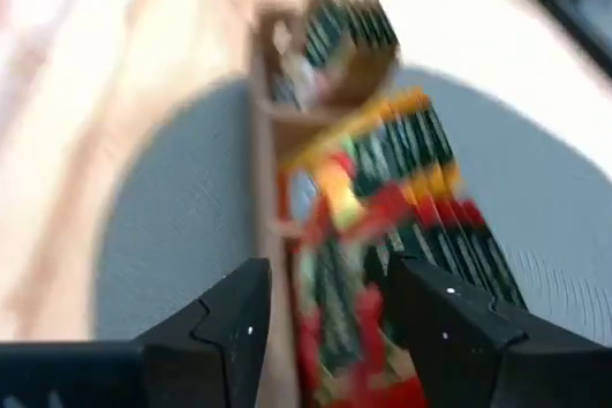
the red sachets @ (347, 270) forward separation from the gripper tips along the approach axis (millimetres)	22
